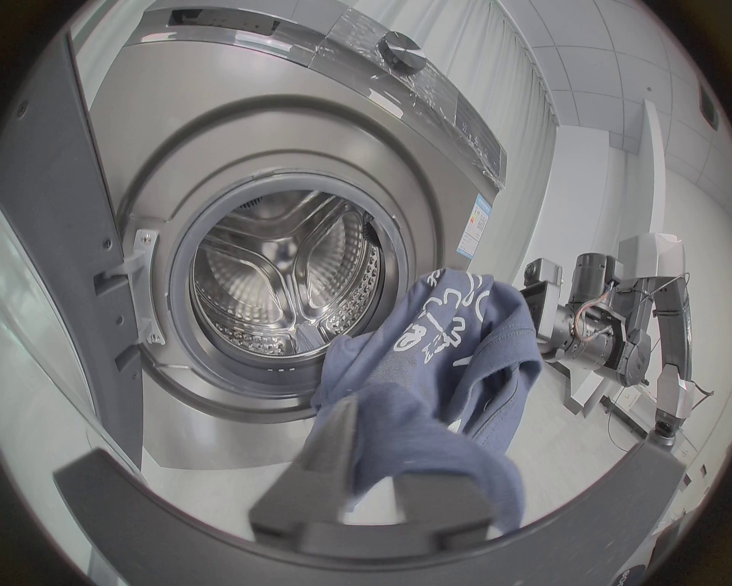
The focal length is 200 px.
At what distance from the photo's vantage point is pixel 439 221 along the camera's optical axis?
0.902 feet

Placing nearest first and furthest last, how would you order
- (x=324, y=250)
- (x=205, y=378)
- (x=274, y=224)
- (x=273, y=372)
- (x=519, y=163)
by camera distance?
(x=205, y=378), (x=273, y=372), (x=274, y=224), (x=324, y=250), (x=519, y=163)

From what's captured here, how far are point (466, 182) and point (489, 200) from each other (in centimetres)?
8.7

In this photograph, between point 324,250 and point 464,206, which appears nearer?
point 464,206

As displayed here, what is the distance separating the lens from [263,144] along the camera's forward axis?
0.463ft

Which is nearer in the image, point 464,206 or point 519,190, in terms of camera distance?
point 464,206

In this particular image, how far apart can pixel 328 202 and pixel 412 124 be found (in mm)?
323

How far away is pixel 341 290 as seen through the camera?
23.18 inches

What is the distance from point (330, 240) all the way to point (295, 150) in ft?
1.231

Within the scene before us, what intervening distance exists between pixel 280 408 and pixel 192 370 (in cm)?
16.1

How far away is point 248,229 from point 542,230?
2.687m

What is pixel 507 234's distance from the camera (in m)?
1.474

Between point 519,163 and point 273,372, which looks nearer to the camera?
point 273,372

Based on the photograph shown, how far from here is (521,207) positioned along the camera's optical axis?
144.1 cm

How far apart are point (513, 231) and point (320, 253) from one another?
1.853m

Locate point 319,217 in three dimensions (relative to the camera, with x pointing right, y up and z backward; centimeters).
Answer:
(-11.6, 19.1, -47.5)

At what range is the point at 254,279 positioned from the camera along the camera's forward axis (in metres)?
0.461

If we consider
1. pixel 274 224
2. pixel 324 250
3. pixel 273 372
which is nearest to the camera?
pixel 273 372

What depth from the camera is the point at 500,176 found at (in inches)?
11.16

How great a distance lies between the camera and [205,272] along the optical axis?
0.390 meters

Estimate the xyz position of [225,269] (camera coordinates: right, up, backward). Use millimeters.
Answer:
(-338, 56, -415)

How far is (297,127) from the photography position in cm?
14.7

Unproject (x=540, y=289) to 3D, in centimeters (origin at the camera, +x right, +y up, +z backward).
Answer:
(16.7, 0.3, -15.2)
